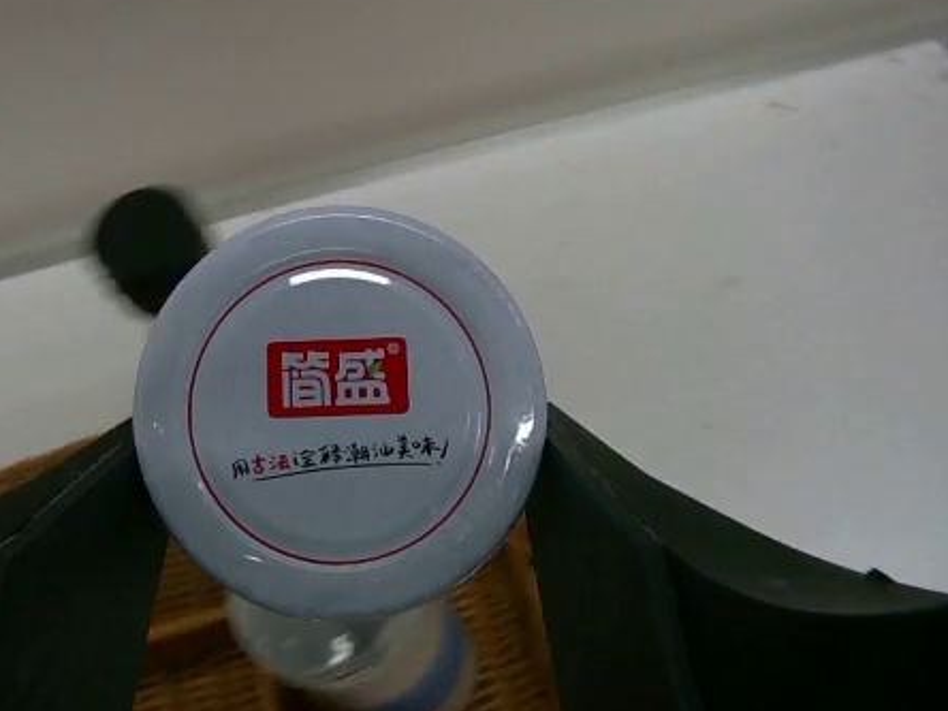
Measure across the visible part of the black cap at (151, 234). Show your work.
True size ≈ 2.9 cm
Opposite edges: (113, 281), (182, 197)
Size in the image = sqrt((182 - 113)^2 + (281 - 197)^2) = 109 px
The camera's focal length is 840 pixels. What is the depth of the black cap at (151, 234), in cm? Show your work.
Depth = focal length * true size / size in the image = 840 * 2.9 / 109 = 22.3 cm
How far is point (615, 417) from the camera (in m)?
0.439
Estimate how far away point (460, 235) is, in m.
0.525
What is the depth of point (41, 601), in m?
0.090
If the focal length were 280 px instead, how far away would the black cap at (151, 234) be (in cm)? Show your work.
Depth = focal length * true size / size in the image = 280 * 2.9 / 109 = 7.4 cm
